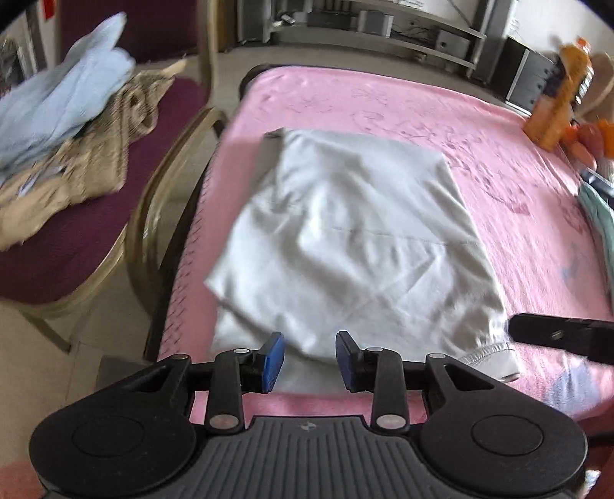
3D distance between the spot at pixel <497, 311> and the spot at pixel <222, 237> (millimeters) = 222
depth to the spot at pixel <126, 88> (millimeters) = 172
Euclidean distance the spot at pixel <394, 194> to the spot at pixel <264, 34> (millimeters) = 2191
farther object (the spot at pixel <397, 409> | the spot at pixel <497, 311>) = spot at pixel <497, 311>
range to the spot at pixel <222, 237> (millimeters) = 214
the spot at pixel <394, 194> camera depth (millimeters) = 245
